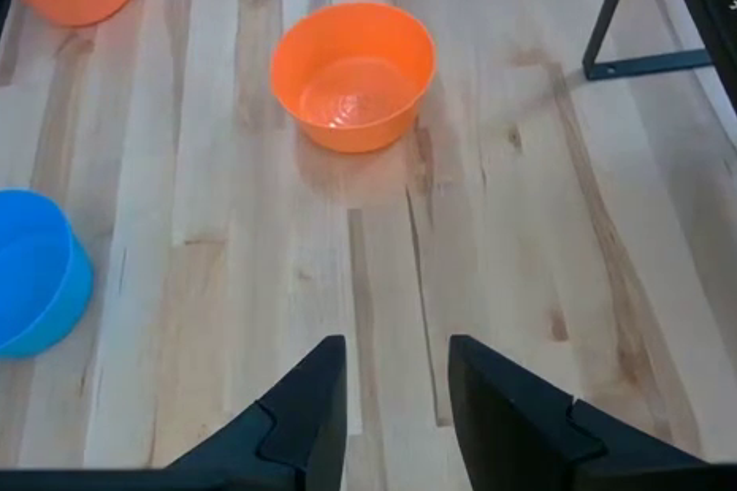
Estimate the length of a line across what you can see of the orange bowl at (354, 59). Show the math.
Real size ≈ 11.0 cm
Opposite edges: (281, 41), (417, 102)
Size in the image = √((417 - 281)² + (102 - 41)²) = 149 px
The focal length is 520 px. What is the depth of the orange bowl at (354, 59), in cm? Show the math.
Depth = focal length × real size / size in the image = 520 × 11.0 / 149 = 38.4 cm
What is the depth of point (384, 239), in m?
0.36
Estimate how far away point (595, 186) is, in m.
0.36
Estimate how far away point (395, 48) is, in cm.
39.6
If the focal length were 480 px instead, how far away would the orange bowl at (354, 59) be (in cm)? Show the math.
Depth = focal length × real size / size in the image = 480 × 11.0 / 149 = 35.4 cm
